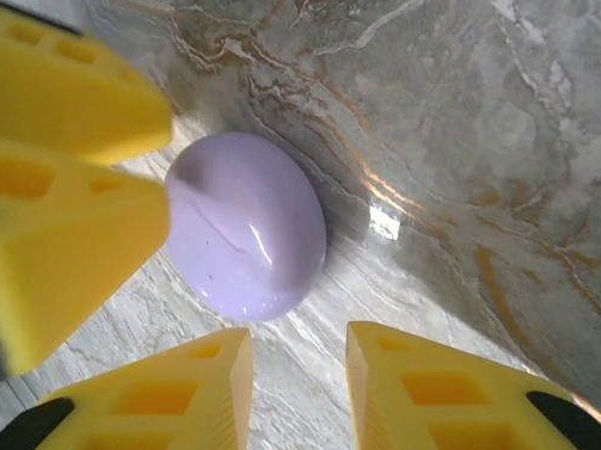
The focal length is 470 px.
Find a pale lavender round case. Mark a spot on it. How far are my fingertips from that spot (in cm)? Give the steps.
Where the fingertips would meet: pixel (298, 345), depth: about 9.3 cm
Pale lavender round case: pixel (247, 234), depth: about 10.5 cm
Ahead = object depth - fingertip depth = 10.5 - 9.3 = 1.2 cm
Right of the fingertips: about -1.1 cm
Down from the fingertips: about -2.1 cm
Straight-line distance = sqrt(ahead^2 + right^2 + down^2) = sqrt(1.2^2 + (-1.1)^2 + (-2.1)^2) = 2.7 cm
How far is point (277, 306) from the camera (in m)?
0.110
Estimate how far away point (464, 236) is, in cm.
9.6
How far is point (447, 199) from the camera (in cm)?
9.6
